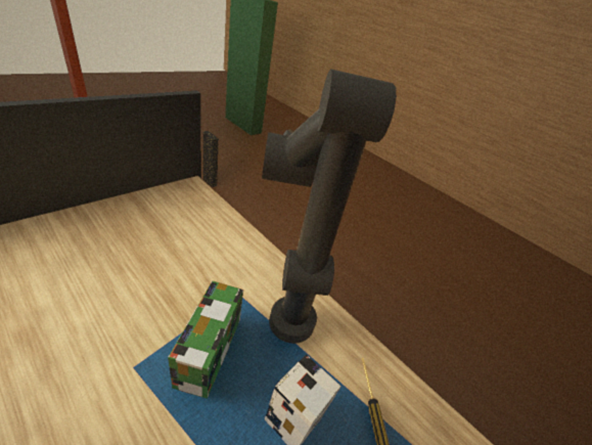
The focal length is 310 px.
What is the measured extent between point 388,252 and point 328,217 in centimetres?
198.3

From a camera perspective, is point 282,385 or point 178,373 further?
point 178,373

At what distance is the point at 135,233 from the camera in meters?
0.77

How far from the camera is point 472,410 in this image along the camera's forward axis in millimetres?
1488

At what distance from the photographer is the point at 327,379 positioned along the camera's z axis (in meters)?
0.45

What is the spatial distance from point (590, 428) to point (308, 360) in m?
2.01

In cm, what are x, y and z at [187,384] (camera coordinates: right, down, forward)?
(-16.9, 25.4, 49.2)

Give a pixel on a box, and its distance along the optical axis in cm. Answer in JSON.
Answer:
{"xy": [206, 340], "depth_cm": 48.2}

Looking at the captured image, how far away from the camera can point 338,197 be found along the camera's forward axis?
1.442 feet

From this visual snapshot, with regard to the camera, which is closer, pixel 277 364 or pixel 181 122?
pixel 277 364

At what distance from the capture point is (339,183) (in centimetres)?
42.6

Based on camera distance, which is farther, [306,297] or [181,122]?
[181,122]

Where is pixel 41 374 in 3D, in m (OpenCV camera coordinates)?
(-0.398, 0.240, 0.498)

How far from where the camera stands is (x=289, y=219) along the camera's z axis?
7.884ft

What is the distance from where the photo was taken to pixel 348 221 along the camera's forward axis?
2526mm

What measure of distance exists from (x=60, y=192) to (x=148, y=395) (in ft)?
1.77

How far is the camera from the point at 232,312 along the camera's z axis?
1.734ft

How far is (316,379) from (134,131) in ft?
2.36

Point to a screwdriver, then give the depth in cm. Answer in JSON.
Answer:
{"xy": [377, 419], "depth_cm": 51.4}
